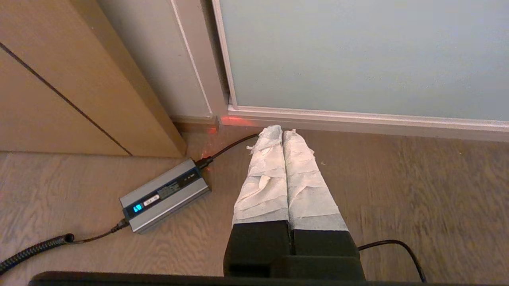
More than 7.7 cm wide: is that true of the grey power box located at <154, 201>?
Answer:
yes
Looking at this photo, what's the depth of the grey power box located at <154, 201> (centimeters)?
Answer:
~65.8 cm
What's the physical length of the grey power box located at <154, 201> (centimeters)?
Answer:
~21.1 cm
